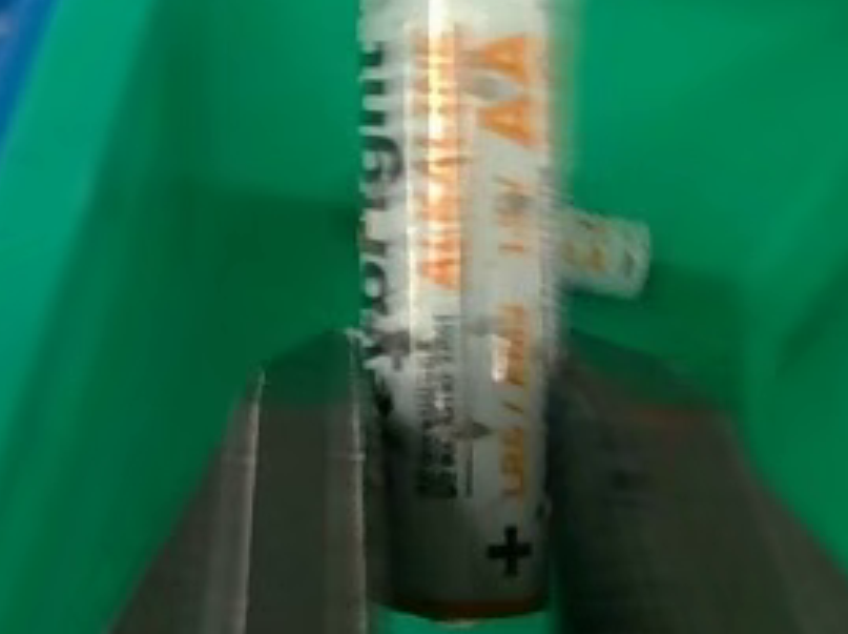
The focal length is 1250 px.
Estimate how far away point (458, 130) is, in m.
0.087
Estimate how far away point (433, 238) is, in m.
0.086
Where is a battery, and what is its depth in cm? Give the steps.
Location: (468, 266)
Opposite edges: (360, 277), (559, 277)
Apparent size = 559 - 360 = 199 px
True size ≈ 1.4 cm
Depth = focal length * true size / apparent size = 1250 * 1.4 / 199 = 8.8 cm
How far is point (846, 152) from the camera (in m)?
0.179
